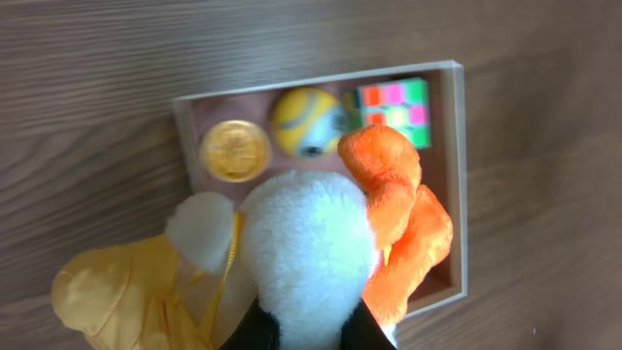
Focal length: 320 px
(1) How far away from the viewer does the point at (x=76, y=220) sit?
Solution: 25.3 cm
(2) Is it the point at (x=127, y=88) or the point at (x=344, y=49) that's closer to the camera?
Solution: the point at (x=127, y=88)
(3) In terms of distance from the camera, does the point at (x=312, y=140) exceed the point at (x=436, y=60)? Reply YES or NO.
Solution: NO
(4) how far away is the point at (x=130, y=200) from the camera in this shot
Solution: 26.2 cm
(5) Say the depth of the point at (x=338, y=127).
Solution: 24.1 cm
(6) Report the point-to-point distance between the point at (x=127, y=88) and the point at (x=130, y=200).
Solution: 9.1 cm
